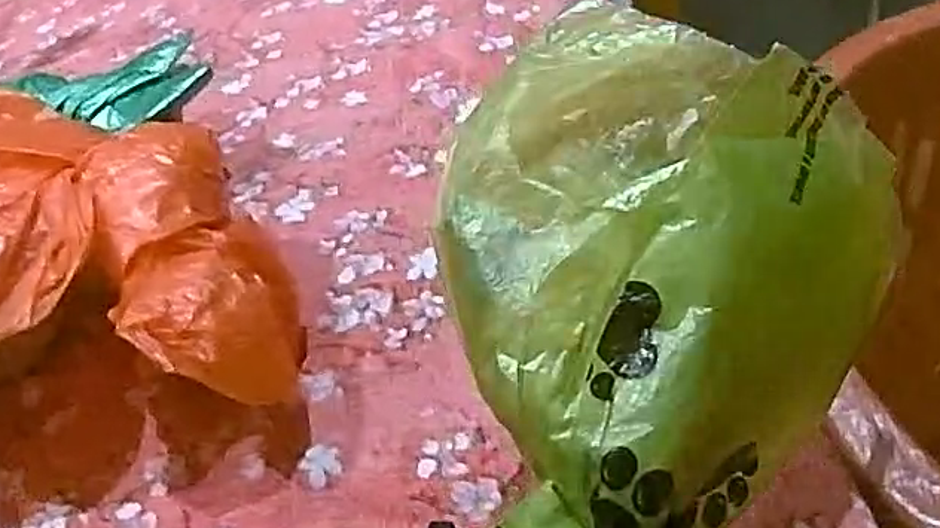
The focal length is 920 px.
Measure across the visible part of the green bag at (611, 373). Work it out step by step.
True size ≈ 5.4 cm
Edge pixels: (444, 279), (775, 465)
Apparent size = √((775 - 444)² + (465 - 279)²) = 380 px
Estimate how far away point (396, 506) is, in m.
0.17
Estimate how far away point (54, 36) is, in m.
0.39
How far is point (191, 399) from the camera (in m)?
0.20
